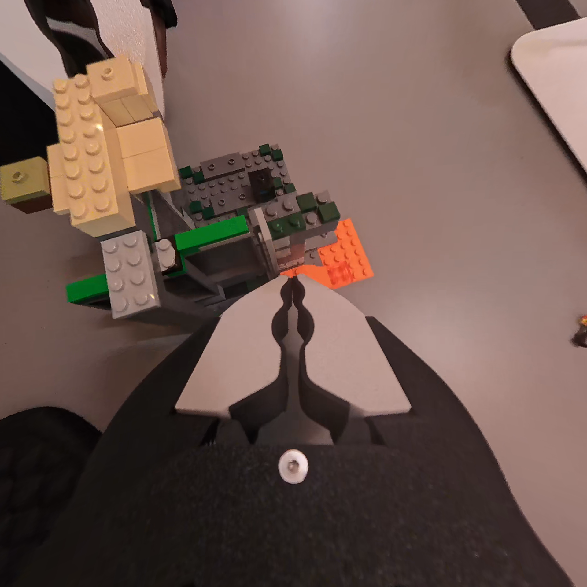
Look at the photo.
Measured from the camera, the surface at (266, 441) is 157 millimetres away.
Relative to the camera, the surface at (37, 479) sits at a depth of 137 millimetres.
Looking through the camera, the surface at (564, 338) is about 169 millimetres away.
For the surface at (267, 17) versus the surface at (561, 482), the deeper object is the surface at (267, 17).
The estimated distance from the surface at (267, 17) to the surface at (266, 441) is 370 millimetres.
The range from the camera to the surface at (402, 236) is 187 millimetres.
The surface at (461, 216) lies at roughly 190 millimetres from the camera.
